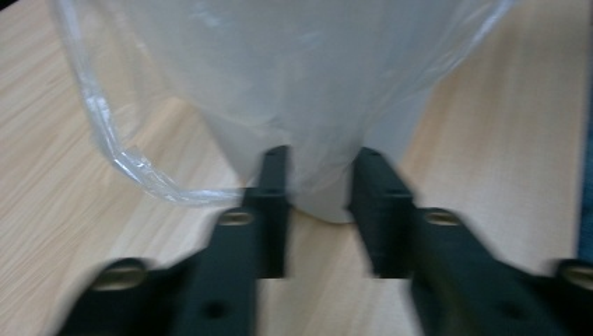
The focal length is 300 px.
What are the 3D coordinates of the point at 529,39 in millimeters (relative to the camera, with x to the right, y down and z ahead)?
(196, -108, 253)

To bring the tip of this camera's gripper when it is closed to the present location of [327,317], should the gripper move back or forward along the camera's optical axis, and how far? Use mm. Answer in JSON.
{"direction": "forward", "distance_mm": 43}

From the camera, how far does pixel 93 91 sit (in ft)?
0.876

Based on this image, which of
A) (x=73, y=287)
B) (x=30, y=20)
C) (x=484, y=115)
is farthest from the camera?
(x=30, y=20)

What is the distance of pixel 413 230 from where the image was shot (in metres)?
0.077

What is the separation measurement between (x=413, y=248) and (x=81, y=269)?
196 mm

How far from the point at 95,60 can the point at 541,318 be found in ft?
1.162

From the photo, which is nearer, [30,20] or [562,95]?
[562,95]

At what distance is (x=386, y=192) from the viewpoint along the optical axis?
81 mm

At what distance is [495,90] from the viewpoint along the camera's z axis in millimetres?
227

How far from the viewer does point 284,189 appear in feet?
0.275

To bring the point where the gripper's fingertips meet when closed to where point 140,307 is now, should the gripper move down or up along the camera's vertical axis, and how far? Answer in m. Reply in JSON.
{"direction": "down", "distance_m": 0.019}

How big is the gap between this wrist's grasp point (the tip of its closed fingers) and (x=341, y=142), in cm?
2.1

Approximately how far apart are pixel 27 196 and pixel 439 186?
283 millimetres

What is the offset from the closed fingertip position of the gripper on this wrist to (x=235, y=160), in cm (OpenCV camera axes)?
(-4.7, -1.2, 7.5)

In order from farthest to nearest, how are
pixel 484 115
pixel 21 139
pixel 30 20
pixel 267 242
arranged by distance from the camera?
1. pixel 30 20
2. pixel 21 139
3. pixel 484 115
4. pixel 267 242

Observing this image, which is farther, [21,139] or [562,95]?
[21,139]

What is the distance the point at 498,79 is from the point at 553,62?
0.048 m

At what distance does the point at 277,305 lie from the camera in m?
0.161

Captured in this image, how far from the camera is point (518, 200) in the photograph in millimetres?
180

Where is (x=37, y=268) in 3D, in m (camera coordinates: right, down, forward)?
(-0.160, 0.061, 0.185)

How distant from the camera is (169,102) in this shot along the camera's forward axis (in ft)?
0.829

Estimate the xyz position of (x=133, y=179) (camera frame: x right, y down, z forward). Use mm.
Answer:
(-113, 8, 209)

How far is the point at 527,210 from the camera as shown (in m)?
0.176

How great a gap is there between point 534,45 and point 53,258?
38.8 centimetres

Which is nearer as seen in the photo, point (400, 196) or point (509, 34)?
point (400, 196)

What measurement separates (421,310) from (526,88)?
0.230m
